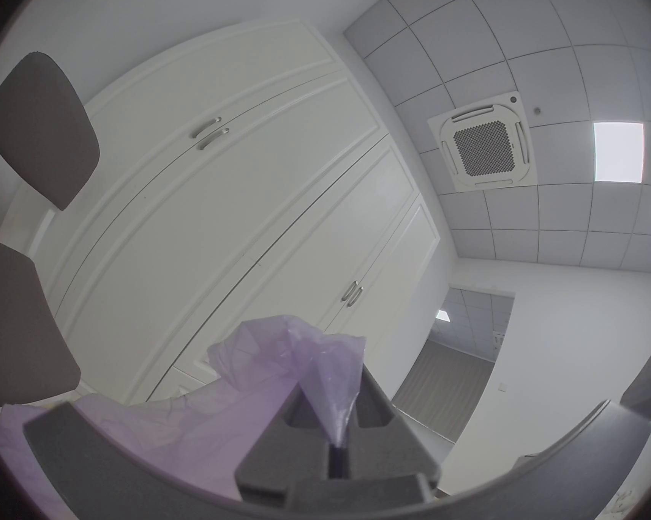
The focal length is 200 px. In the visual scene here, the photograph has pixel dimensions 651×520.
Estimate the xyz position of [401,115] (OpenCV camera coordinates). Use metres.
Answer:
(0.800, -1.545, 1.698)

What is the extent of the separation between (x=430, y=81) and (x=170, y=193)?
2.106m

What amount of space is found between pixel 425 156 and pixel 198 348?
2.509 meters

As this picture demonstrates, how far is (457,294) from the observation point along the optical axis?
338.7cm

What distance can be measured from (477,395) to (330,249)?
23.300 feet

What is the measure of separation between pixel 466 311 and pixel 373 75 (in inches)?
179.01

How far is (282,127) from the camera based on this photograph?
60.1 centimetres

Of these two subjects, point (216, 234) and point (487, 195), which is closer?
point (216, 234)

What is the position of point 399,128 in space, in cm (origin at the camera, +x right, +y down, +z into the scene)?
(77.9, -140.7, 174.8)

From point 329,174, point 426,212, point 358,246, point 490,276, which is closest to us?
point 329,174

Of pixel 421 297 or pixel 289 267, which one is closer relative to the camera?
pixel 289 267

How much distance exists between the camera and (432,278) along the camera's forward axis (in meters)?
2.294

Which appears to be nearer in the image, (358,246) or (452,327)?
(358,246)

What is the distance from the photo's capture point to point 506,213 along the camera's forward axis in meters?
1.633

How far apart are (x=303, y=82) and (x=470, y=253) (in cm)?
297.0

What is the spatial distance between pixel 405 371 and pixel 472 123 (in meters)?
2.806

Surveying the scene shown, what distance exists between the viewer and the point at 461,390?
471.4cm

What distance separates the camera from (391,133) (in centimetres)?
165.7

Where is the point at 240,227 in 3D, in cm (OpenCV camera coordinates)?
(-26.3, -9.8, 58.0)

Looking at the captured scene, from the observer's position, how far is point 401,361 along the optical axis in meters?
2.148

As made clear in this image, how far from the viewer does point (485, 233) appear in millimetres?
2034

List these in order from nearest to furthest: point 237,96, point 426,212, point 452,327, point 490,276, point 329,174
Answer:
point 237,96 → point 329,174 → point 426,212 → point 490,276 → point 452,327

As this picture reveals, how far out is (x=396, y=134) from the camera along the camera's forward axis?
1.726 metres
